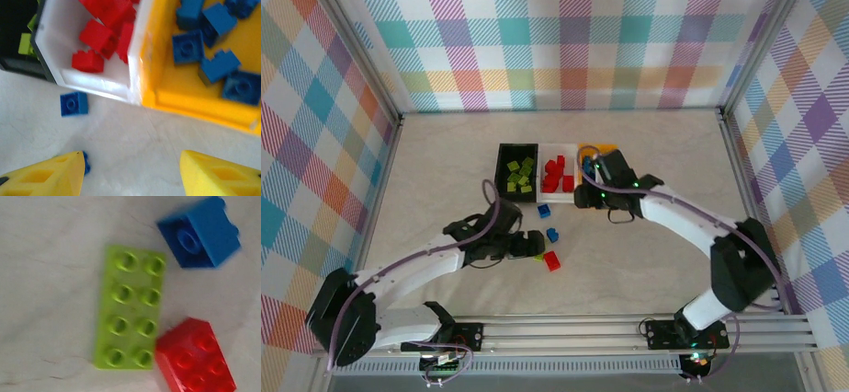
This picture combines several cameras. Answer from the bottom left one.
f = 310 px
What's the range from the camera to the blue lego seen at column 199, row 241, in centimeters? about 15.7 centimeters
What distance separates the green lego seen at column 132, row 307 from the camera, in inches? about 6.3 inches
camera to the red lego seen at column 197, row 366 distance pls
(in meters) about 0.165 meters
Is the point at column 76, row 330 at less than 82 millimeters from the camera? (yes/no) no
